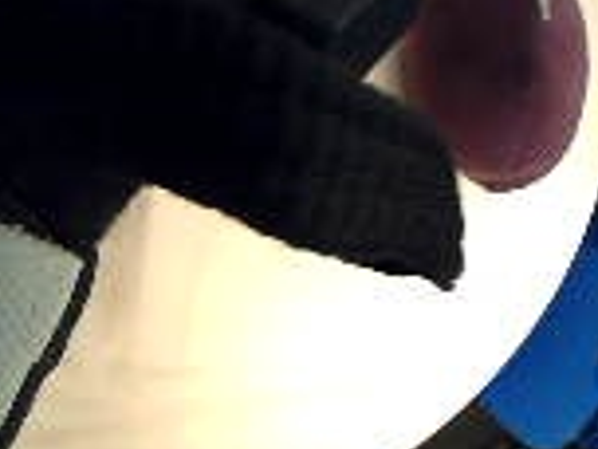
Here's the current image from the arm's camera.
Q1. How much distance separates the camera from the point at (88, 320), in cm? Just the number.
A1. 9.9

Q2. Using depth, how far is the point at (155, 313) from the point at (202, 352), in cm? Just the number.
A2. 2.9

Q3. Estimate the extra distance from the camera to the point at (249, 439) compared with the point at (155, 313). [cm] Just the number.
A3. 3.6

